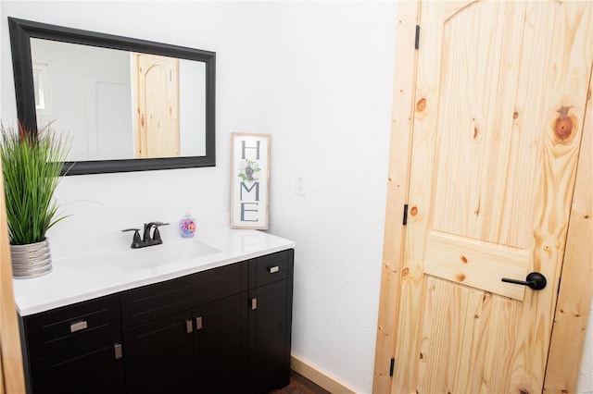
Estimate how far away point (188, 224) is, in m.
2.217
